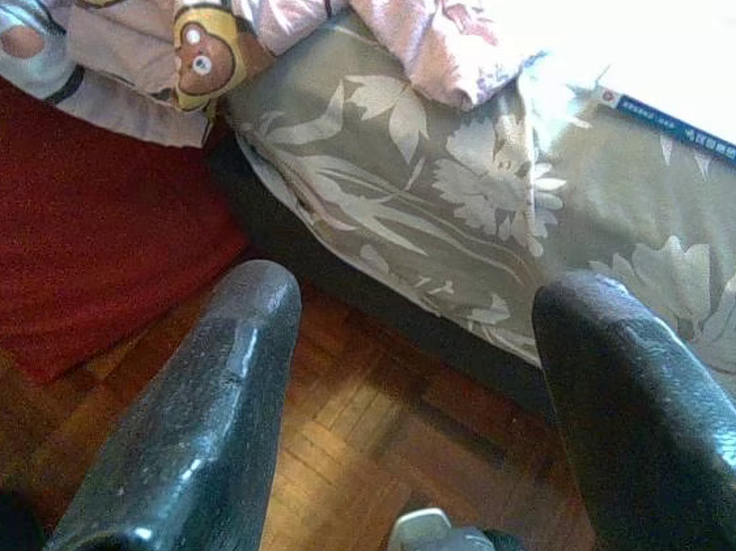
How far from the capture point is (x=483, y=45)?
1.128 feet

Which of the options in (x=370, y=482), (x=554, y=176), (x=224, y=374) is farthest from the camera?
(x=370, y=482)

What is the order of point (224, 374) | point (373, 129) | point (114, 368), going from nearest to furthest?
point (224, 374)
point (373, 129)
point (114, 368)

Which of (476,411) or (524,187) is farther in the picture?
(476,411)

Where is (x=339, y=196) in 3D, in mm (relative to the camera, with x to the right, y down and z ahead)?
(-26, -72, 485)

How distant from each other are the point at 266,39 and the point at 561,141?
8.96 inches

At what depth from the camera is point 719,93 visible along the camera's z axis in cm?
33.0

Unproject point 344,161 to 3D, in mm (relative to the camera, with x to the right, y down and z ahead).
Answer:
(-20, -97, 450)

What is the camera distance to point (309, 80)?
417 millimetres

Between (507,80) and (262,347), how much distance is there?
1.078 feet

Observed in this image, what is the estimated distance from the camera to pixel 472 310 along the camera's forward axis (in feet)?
1.672

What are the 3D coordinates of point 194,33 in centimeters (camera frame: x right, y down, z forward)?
(-12.8, -17.8, 38.8)

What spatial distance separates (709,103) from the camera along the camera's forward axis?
1.072 ft

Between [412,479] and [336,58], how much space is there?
49.7 centimetres

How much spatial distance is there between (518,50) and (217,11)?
217mm

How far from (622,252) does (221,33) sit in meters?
0.323

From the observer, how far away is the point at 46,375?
2.610ft

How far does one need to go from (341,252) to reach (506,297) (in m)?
0.184

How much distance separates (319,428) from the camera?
703 mm

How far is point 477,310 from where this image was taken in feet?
1.651

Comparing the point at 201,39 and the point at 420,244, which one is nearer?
the point at 201,39

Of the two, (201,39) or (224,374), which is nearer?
(224,374)

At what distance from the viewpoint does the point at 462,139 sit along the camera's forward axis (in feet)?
1.231
